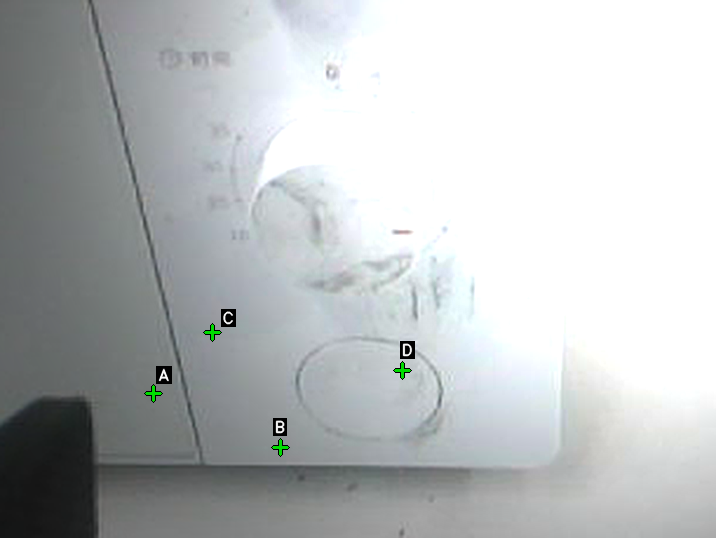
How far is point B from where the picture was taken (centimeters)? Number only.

30.9

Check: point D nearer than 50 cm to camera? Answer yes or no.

Yes.

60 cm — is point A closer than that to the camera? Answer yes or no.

Yes.

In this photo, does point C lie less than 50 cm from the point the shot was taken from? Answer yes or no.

Yes.

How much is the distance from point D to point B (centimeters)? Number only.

4.4

